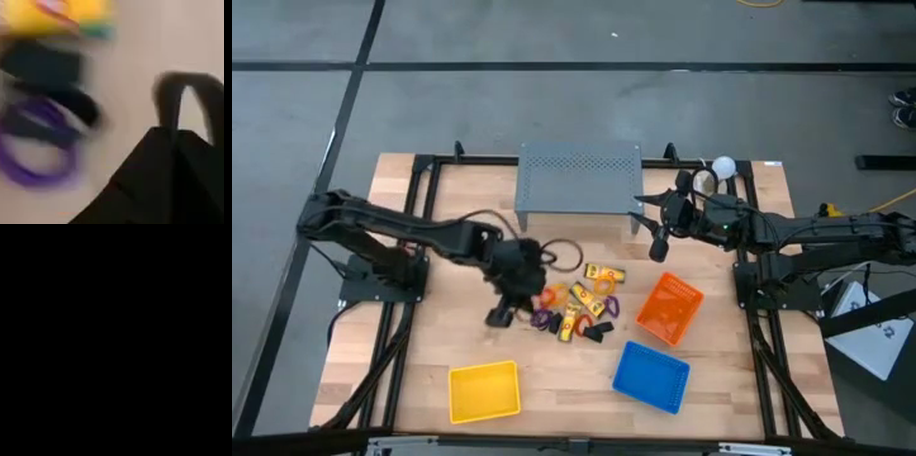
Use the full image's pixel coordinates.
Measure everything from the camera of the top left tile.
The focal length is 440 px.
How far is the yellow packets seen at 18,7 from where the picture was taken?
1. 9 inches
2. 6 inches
1
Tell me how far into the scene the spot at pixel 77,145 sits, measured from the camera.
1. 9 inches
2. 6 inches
1
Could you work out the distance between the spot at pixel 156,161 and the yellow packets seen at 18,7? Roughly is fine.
6 inches.
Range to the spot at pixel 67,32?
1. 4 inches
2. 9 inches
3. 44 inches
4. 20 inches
2
